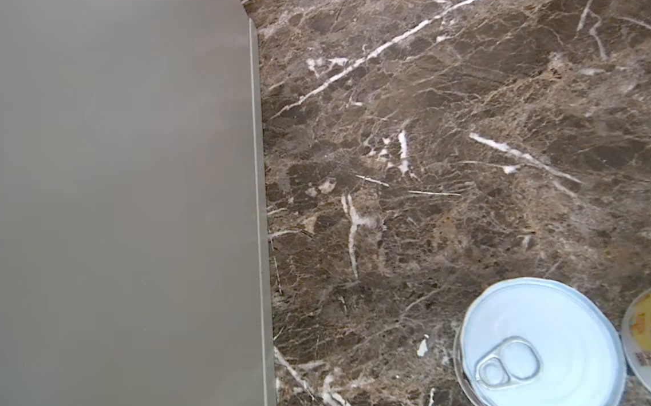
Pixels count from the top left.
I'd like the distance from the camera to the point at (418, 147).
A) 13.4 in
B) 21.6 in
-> A
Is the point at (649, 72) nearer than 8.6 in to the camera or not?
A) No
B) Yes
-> A
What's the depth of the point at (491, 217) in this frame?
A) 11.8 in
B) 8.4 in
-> A
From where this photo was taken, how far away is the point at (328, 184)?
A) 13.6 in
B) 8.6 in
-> A
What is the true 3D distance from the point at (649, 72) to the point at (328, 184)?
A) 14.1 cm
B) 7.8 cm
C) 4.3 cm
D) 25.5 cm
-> D
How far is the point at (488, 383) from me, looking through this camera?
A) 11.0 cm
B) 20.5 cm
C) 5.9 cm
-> B
